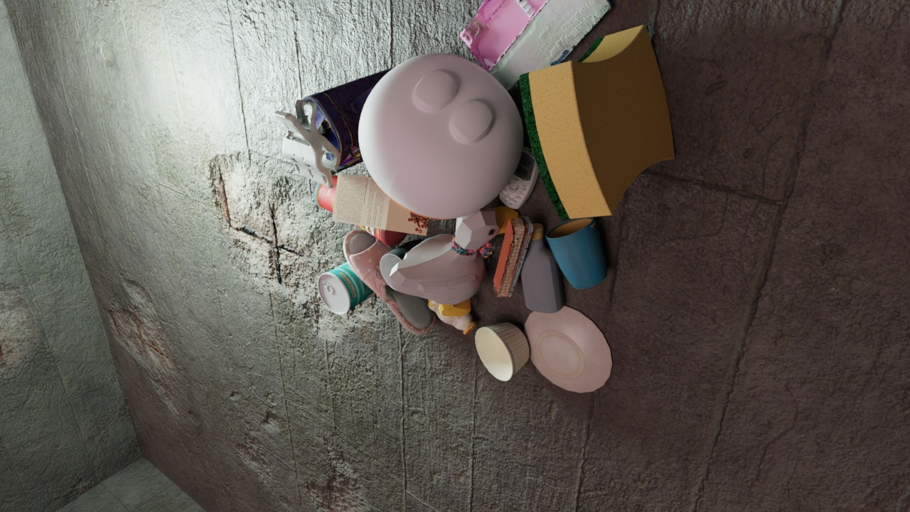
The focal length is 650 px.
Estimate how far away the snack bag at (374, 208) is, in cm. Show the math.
Opposite edges: (333, 206), (427, 221)
True size across the view ≈ 18.6 cm
Apparent size = √((427 − 333)² + (221 − 206)²) = 95 px
Depth = focal length × true size ÷ apparent size = 650 × 18.6 ÷ 95 = 127.3 cm
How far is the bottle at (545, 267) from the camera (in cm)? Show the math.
Opposite edges: (533, 223), (547, 313)
True size across the view ≈ 16.5 cm
Apparent size = √((547 − 533)² + (313 − 223)²) = 91 px
Depth = focal length × true size ÷ apparent size = 650 × 16.5 ÷ 91 = 117.9 cm
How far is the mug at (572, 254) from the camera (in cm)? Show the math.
Opposite edges: (566, 220), (593, 286)
True size across the view ≈ 12.1 cm
Apparent size = √((593 − 566)² + (286 − 220)²) = 71 px
Depth = focal length × true size ÷ apparent size = 650 × 12.1 ÷ 71 = 110.8 cm
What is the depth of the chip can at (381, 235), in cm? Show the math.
Opposite edges: (319, 184), (394, 247)
True size across the view ≈ 21.0 cm
Apparent size = √((394 − 319)² + (247 − 184)²) = 98 px
Depth = focal length × true size ÷ apparent size = 650 × 21.0 ÷ 98 = 139.3 cm
